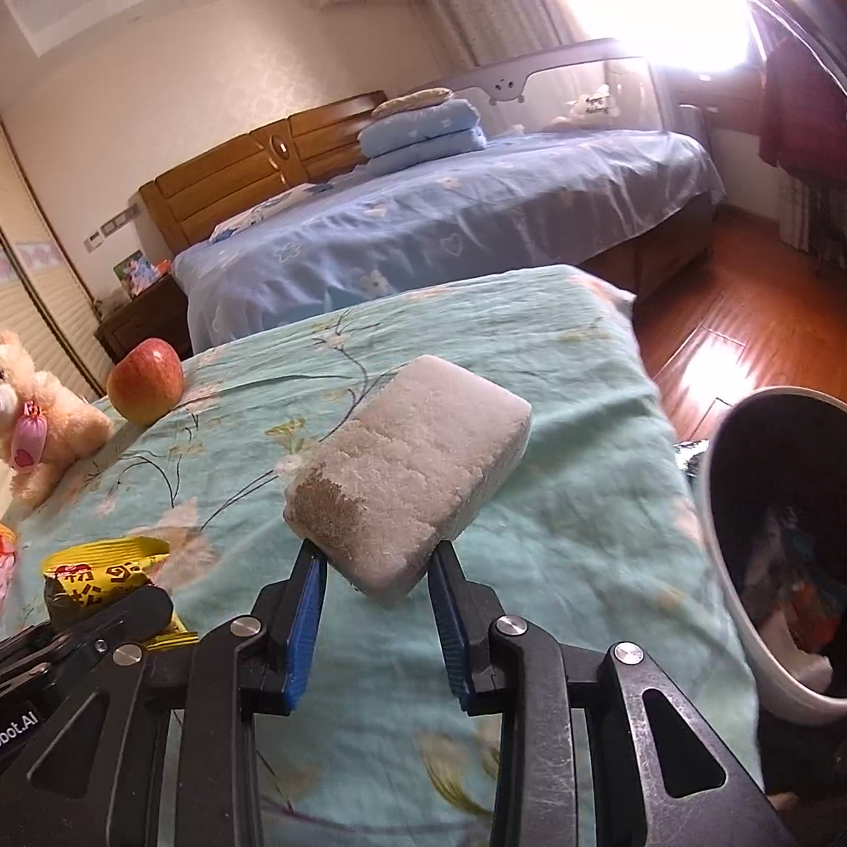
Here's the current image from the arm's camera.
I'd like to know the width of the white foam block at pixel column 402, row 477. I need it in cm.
Approx. 5.0 cm
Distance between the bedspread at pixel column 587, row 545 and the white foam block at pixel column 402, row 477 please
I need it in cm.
Approx. 8.4 cm
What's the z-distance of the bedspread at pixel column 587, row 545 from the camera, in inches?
Approx. 5.5 in
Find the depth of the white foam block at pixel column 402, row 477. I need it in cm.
Approx. 11.6 cm
